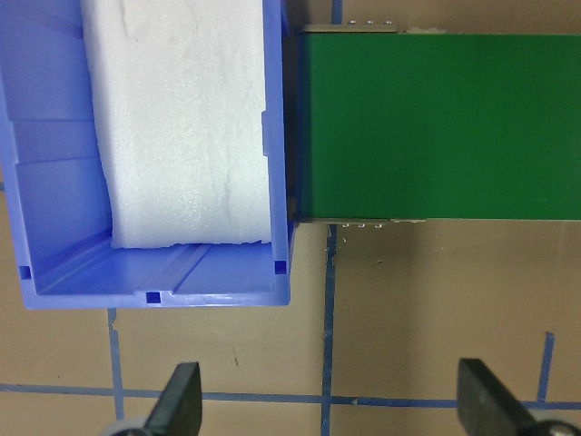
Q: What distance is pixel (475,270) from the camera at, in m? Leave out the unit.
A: 0.442
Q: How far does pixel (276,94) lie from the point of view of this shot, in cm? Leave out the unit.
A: 27.8
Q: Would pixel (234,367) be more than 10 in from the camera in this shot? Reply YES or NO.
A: YES.
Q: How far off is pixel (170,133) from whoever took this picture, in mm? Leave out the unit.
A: 391
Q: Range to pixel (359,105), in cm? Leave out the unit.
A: 34.5
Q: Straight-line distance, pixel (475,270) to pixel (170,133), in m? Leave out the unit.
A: 0.337
